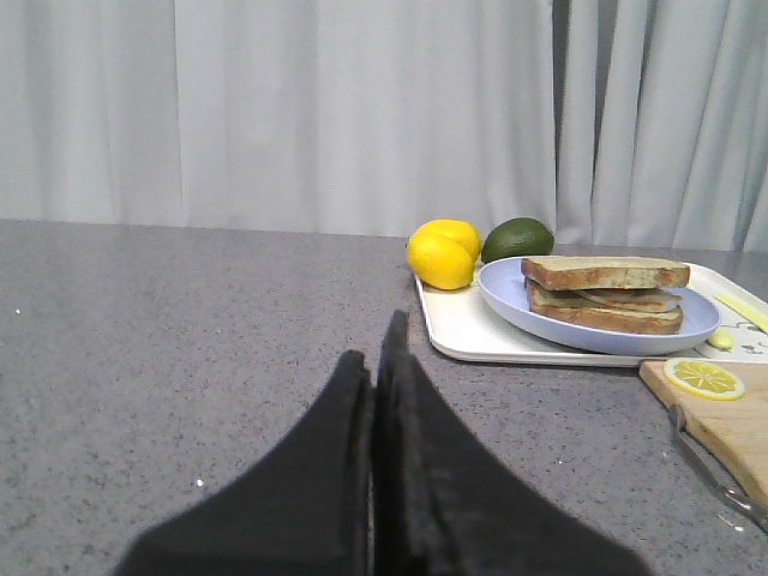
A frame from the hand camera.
1. Suppose the bread at (556, 273) is pushed on its right side, camera view. Does it slide toward the lemon at (705, 378)?
no
2. Reading this photo right to left, which comes first, the lemon at (705, 378) or the green lime at (521, 237)?
the lemon
3. With col = int(2 * x / width), which index would the bread at (556, 273) get, column 1 or column 0?
column 1
